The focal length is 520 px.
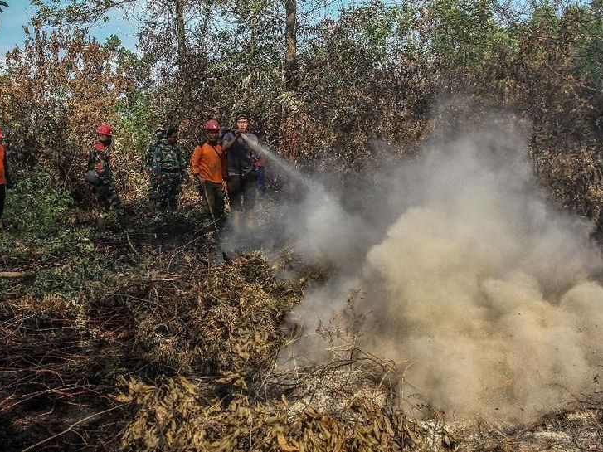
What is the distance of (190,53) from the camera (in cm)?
1128

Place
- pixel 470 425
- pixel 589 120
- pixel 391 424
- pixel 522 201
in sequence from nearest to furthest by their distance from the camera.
pixel 391 424, pixel 470 425, pixel 522 201, pixel 589 120

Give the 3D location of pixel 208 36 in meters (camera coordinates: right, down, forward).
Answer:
(-2.06, -4.20, 11.41)

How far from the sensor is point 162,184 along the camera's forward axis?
9.37 metres

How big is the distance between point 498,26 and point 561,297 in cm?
800

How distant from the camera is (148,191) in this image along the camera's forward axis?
1097 cm

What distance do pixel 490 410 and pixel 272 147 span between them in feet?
24.2

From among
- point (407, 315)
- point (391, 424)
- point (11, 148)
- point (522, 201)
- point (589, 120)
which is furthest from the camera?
point (11, 148)

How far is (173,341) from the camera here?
167 inches

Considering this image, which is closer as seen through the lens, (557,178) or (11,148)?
(557,178)

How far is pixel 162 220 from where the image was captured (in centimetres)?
932

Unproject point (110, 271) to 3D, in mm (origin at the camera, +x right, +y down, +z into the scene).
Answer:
(-2251, 538, 6039)

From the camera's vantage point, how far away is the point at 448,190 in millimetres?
6457

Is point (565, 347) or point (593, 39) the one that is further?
point (593, 39)

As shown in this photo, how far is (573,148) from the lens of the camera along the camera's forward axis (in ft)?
25.9

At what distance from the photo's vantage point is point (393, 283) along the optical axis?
5.29m

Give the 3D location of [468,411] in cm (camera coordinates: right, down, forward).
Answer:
(128, 143, 406)

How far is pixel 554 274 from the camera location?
5.35 meters

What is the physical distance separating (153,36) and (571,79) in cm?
859

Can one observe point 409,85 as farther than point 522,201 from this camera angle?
Yes

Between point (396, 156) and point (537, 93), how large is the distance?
254 cm

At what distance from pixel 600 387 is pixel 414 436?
2028 mm

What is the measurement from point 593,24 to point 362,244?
5.72 metres
